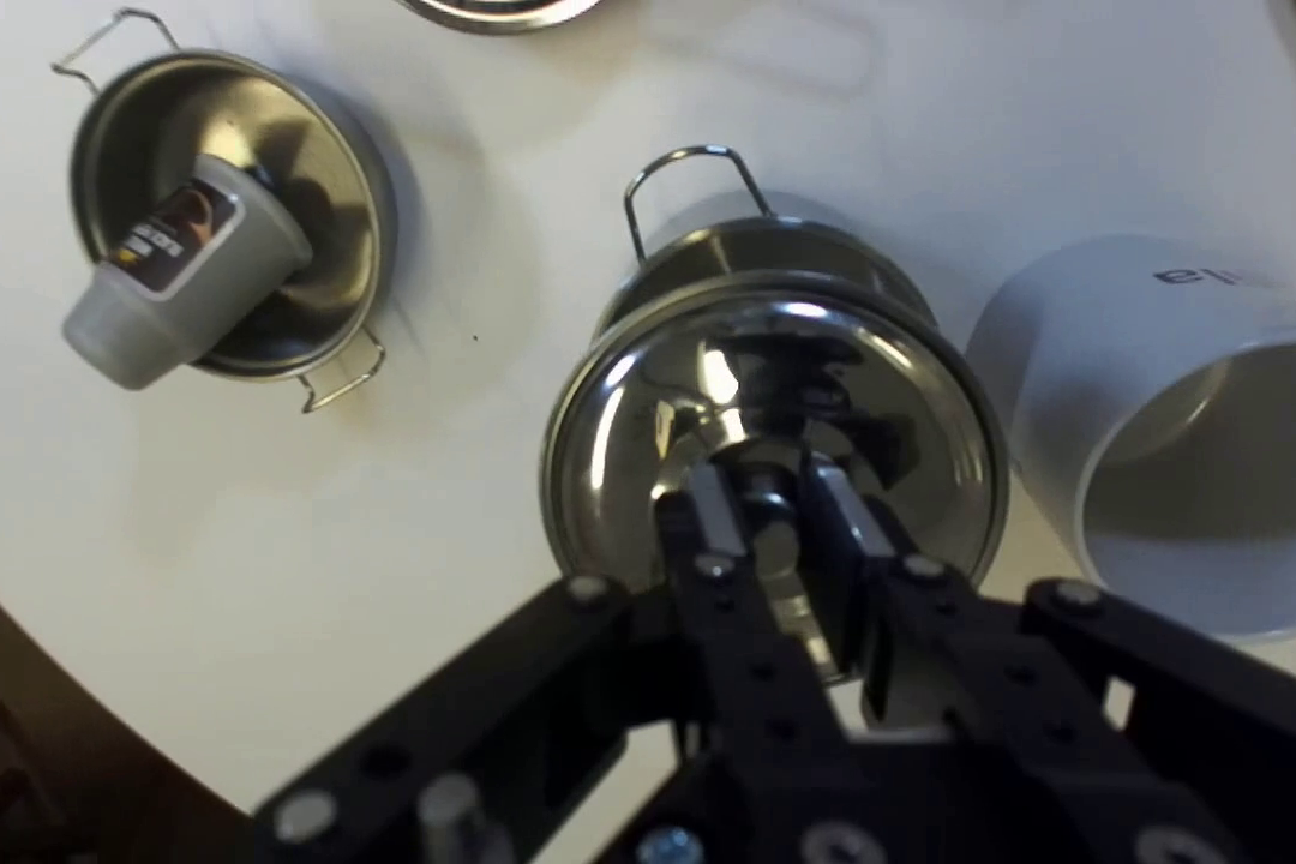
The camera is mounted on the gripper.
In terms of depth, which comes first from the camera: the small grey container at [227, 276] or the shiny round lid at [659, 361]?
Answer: The shiny round lid.
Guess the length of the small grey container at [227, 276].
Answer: Approximately 2.9 inches.
